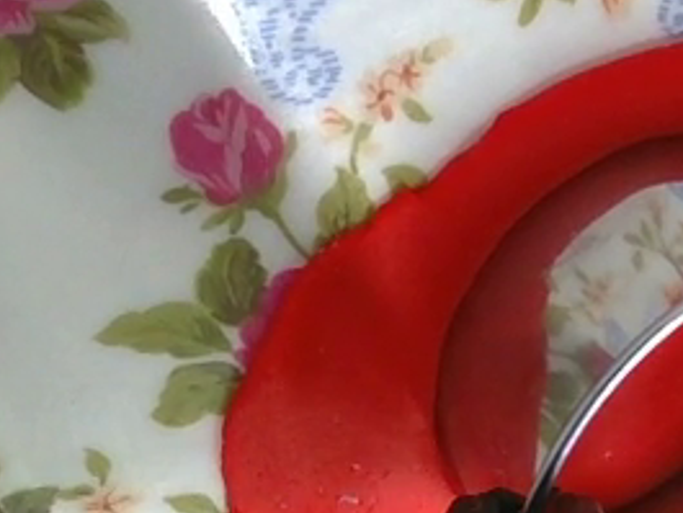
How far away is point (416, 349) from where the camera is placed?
0.152 metres

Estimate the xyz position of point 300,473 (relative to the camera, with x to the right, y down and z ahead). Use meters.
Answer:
(-0.005, 0.030, 0.155)

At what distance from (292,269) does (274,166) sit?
0.047 feet

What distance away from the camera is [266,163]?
0.131 meters

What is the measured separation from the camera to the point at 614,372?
127 millimetres

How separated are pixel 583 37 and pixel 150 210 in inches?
2.16

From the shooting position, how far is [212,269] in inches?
5.35

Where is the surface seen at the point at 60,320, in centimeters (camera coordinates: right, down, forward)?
(-3.1, 0.8, 13.3)

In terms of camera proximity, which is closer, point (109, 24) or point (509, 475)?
point (109, 24)

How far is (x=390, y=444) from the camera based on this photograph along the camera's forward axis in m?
0.157

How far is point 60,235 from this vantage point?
0.128m

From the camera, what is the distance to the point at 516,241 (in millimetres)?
146

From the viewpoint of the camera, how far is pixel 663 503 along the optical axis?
0.543 ft

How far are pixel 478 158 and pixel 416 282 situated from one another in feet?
0.060

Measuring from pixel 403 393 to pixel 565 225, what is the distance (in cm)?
3.3

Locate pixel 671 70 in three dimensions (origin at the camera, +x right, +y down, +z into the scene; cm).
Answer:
(4.2, -2.4, 14.0)

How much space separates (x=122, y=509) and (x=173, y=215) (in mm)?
42

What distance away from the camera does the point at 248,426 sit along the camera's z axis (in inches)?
5.86

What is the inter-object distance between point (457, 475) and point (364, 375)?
0.073 ft
